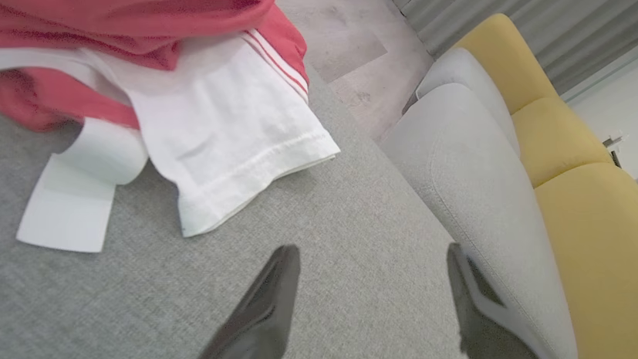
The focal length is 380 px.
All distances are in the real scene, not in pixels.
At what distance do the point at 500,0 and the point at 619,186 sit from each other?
8.305ft

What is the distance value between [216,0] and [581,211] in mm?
1413

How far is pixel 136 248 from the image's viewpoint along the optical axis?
0.158 meters

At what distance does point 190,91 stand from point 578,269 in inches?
45.96

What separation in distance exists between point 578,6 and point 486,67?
1.189 meters

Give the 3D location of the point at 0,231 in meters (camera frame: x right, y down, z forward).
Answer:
(-0.104, 0.018, 0.133)

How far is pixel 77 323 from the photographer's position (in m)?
0.131

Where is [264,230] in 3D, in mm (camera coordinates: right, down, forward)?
(-29, 28, 208)

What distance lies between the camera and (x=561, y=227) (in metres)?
1.198

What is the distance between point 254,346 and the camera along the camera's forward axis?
0.075 meters

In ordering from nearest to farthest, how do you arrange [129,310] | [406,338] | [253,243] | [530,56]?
[129,310], [253,243], [406,338], [530,56]

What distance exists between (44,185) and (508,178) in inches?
40.64

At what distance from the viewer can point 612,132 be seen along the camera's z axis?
208.1 centimetres

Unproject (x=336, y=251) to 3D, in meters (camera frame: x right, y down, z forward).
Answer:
(0.011, 0.046, 0.238)

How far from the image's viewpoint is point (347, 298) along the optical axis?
220mm

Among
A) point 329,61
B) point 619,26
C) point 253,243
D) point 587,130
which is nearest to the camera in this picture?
point 253,243

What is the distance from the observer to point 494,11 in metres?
3.205

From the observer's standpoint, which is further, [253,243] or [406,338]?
[406,338]

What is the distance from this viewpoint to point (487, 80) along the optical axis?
2.276 m

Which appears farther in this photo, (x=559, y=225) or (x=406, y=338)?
(x=559, y=225)

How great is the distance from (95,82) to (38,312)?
89mm

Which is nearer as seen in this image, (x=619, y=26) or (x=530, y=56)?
(x=530, y=56)

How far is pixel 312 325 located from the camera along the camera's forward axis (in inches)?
7.52
